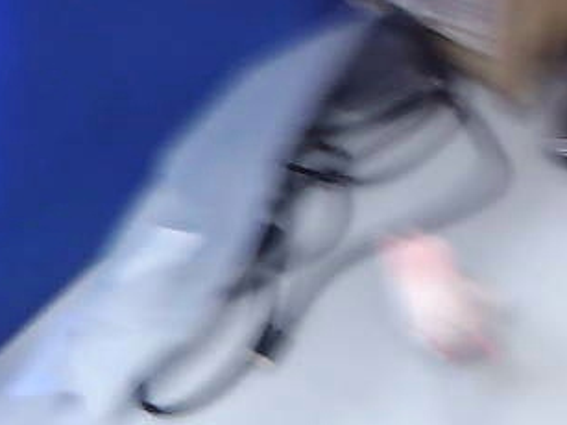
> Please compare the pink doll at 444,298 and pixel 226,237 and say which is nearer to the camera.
the pink doll at 444,298
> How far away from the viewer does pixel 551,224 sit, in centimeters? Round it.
~40 centimeters
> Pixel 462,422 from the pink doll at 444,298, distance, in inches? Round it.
~2 inches
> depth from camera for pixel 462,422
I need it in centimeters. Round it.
~34 centimeters
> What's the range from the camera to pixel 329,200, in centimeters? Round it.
~49 centimeters
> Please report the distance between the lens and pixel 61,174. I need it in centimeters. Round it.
~49 centimeters
